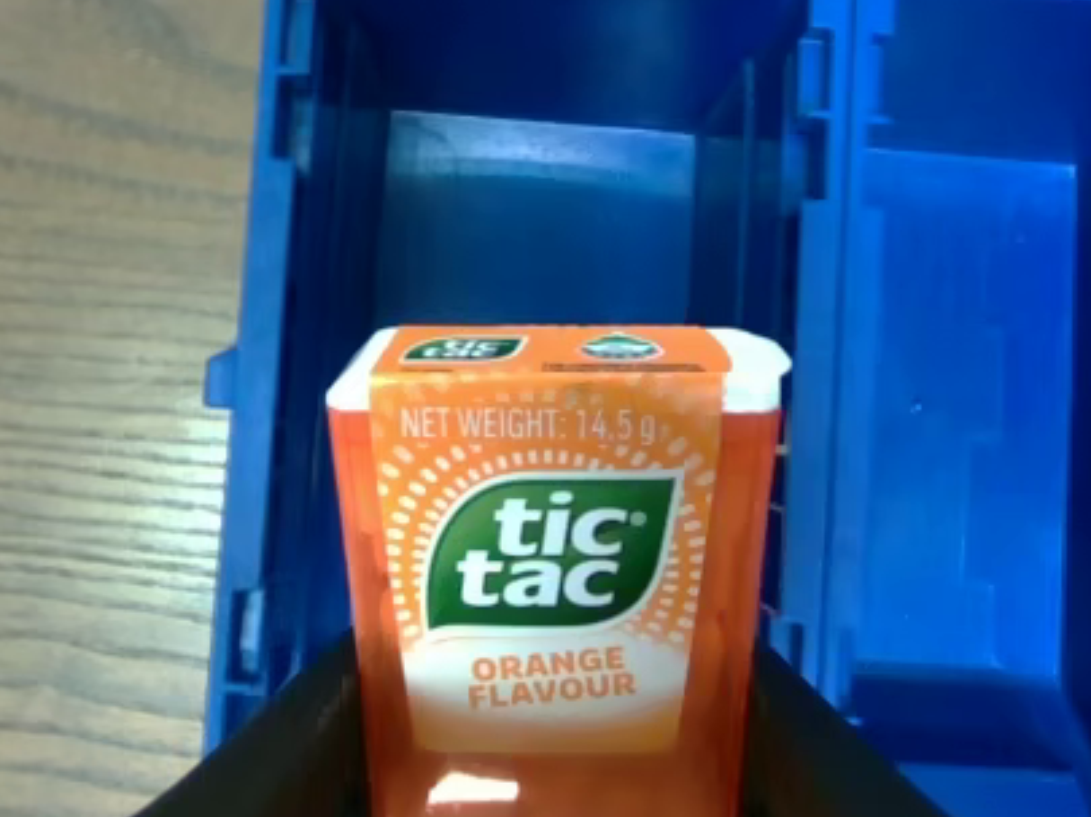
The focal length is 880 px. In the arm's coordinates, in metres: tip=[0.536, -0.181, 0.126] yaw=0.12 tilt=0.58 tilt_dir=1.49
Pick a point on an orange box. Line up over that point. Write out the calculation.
Orange box: pixel (561, 581)
Going straight down, the gripper lands at: (538, 687)
Gap right in the picture ≈ 0.000 m
Gap up in the picture ≈ 0.015 m
Picture right, in the arm's axes = (cos(yaw), sin(yaw)) = (cos(0.12), sin(0.12)) = (0.993, 0.120)
Picture up, in the arm's axes = (-sin(yaw), cos(yaw)) = (-0.120, 0.993)
Move = gap right × picture right + gap up × picture up = 0.000 × (0.993, 0.120) + 0.015 × (-0.120, 0.993) = (-0.002, 0.015) m
New position = tip + move = (0.536, -0.181) + (-0.002, 0.015) = (0.534, -0.166) m
Distance to move = √((-0.002)² + 0.015²) = 0.015 m
Lined up to begin with (within 0.02 m)? 0.015 < 0.02, so yes
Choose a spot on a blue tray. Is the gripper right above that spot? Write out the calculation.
Blue tray: pixel (825, 173)
Going straight down, the gripper lands at: (538, 687)
Gap right in the picture ≈ 0.049 m
Gap up in the picture ≈ 0.073 m
Picture right, in the arm's axes = (cos(yaw), sin(yaw)) = (cos(0.12), sin(0.12)) = (0.993, 0.120)
Picture up, in the arm's axes = (-sin(yaw), cos(yaw)) = (-0.120, 0.993)
Move = gap right × picture right + gap up × picture up = 0.049 × (0.993, 0.120) + 0.073 × (-0.120, 0.993) = (0.040, 0.078) m
New position = tip + move = (0.536, -0.181) + (0.040, 0.078) = (0.576, -0.103) m
Distance to move = √(0.040² + 0.078²) = 0.088 m
Lined up (within 0.02 m)? 0.088 ≥ 0.02, so no
